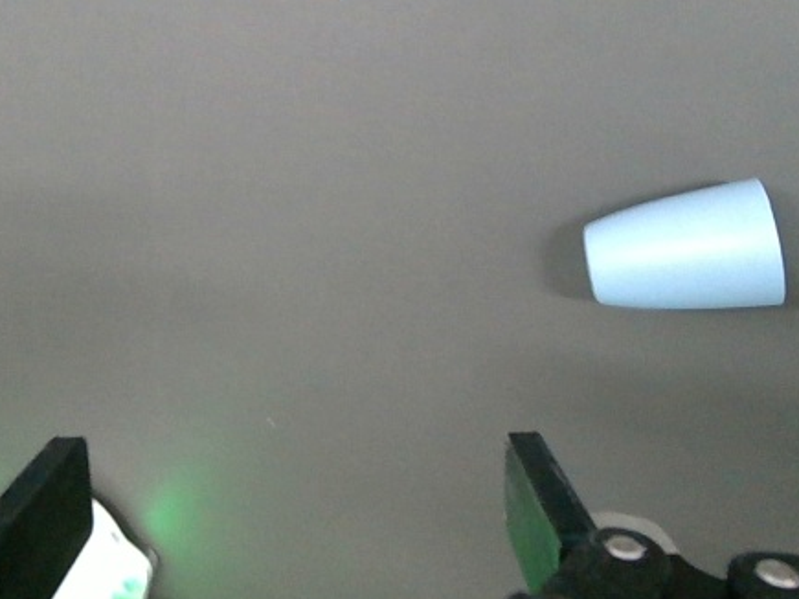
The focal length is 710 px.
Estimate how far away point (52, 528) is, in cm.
13.2
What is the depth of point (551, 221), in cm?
49.7
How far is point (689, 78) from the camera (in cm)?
45.2
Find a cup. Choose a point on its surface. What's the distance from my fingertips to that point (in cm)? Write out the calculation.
Where the fingertips would meet: pixel (300, 481), depth ≈ 16.4 cm
Cup: pixel (700, 248), depth ≈ 41.5 cm
Forward = object depth − fingertip depth = 41.5 − 16.4 = 25.1 cm
Right of the fingertips ≈ 21.8 cm
Down from the fingertips ≈ -4.1 cm
Straight-line distance = √(forward² + right² + down²) = √(25.1² + 21.8² + (-4.1)²) = 33.5 cm
